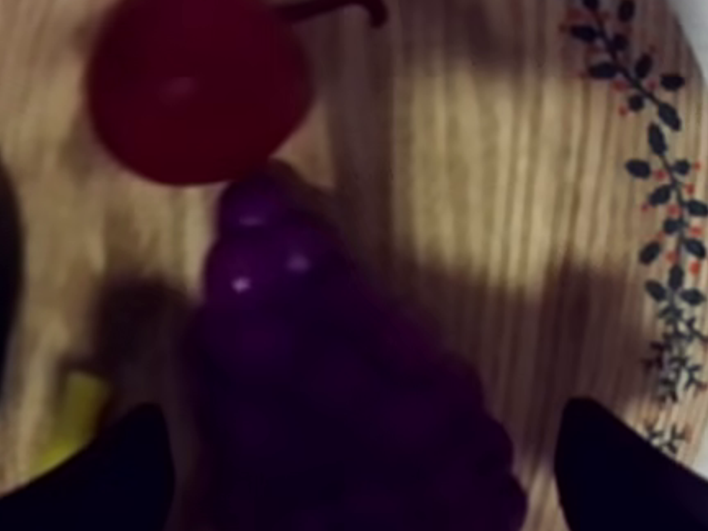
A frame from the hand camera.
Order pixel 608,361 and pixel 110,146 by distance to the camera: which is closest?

pixel 110,146

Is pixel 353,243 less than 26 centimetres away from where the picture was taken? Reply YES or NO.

YES

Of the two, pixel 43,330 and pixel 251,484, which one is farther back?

pixel 43,330

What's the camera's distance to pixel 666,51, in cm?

14.5

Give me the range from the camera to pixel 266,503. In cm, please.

10.9

